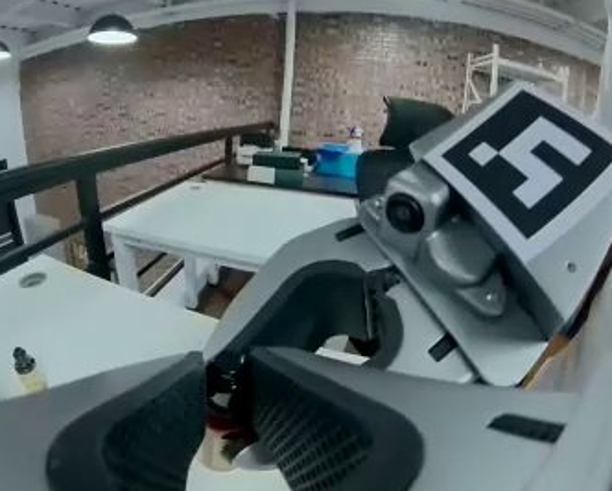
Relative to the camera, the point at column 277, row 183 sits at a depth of 1.43 metres.
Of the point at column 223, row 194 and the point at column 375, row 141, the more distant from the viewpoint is the point at column 375, row 141.
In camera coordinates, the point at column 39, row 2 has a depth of 1.89 metres.
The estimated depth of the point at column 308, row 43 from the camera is 3.02 metres.
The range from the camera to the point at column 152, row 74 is 3.22 metres.
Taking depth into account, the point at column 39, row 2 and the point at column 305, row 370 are 5.46 metres apart.
